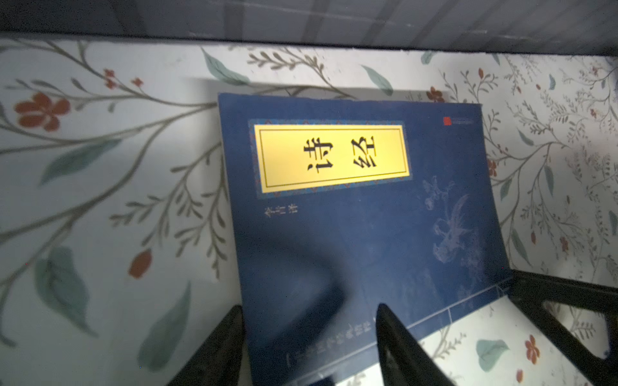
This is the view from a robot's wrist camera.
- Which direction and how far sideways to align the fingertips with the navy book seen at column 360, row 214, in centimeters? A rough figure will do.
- 3 centimeters right
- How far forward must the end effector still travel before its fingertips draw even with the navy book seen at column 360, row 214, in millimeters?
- 37 millimeters
